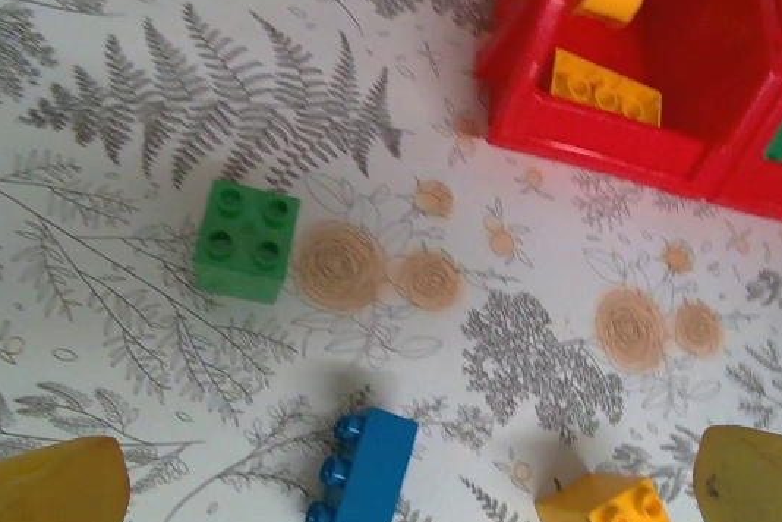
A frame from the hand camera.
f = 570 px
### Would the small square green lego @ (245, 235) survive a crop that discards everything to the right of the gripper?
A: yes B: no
A: yes

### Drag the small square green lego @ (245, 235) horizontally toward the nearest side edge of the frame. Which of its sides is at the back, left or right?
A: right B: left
A: right

